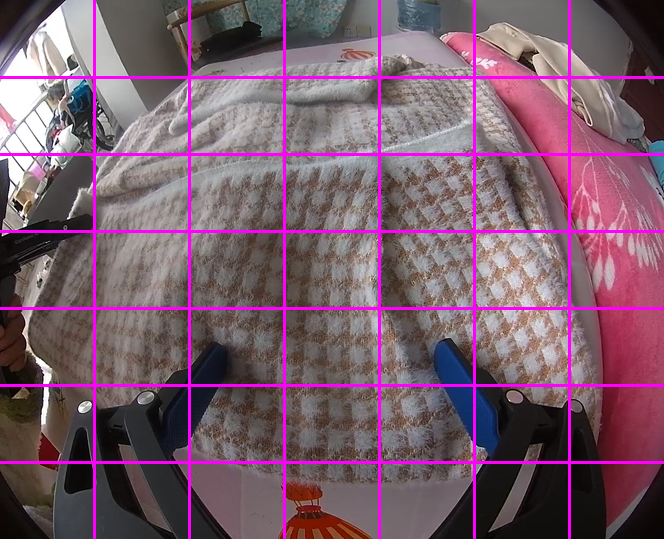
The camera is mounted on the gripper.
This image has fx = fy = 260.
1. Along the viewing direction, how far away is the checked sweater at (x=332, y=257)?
13.2 centimeters
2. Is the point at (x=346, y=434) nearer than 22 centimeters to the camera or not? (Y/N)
Y
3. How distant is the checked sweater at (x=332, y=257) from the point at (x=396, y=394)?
7.4 centimeters
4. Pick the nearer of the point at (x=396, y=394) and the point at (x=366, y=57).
The point at (x=396, y=394)
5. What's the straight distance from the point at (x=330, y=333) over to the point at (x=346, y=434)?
4.7 centimeters
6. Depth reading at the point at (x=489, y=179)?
11.7 centimeters
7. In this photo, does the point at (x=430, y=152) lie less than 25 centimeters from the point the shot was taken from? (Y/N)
Y
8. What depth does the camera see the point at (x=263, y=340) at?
10.9 centimeters
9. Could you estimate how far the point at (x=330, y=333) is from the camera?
11.7 centimeters
